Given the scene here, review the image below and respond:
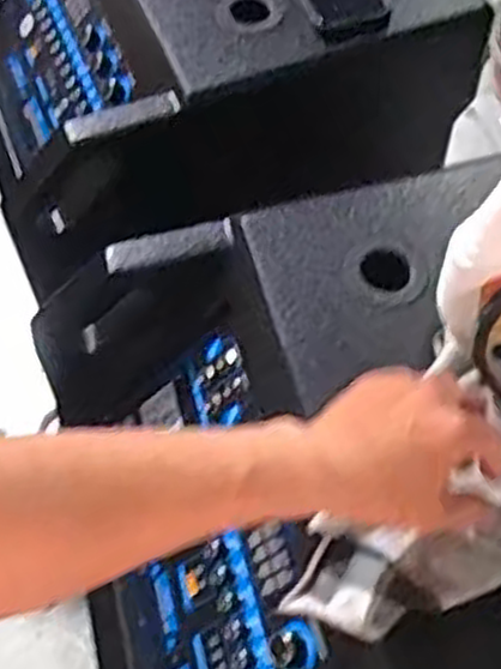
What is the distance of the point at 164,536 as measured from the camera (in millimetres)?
476

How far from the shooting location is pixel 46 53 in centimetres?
104.2

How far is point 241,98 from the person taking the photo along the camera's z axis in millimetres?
874

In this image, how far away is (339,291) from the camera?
71.7 cm

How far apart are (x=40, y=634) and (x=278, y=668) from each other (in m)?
0.826

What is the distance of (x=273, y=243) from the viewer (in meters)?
0.745

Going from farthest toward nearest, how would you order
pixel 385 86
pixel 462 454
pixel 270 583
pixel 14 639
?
pixel 14 639, pixel 385 86, pixel 270 583, pixel 462 454

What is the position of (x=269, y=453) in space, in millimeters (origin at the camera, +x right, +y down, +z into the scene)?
(10, 62, 492)

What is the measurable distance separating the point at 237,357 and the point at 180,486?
0.278 m

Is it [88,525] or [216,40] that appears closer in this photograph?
[88,525]

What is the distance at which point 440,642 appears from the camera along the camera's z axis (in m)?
0.611

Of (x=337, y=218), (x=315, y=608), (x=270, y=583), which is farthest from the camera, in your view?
(x=337, y=218)

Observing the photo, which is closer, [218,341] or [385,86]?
[218,341]

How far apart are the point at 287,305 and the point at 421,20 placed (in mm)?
353

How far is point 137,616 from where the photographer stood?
75.7cm

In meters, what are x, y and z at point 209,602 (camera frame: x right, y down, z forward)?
(-0.030, 0.198, 0.708)

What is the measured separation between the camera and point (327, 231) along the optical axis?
2.440 ft

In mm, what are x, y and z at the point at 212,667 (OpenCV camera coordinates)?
(-27, 241, 696)

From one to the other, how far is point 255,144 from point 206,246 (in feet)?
0.776

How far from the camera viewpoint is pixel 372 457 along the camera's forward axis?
50.2cm

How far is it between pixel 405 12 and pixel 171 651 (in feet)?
1.997

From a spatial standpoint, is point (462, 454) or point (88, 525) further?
point (462, 454)

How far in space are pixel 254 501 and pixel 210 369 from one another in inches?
11.05
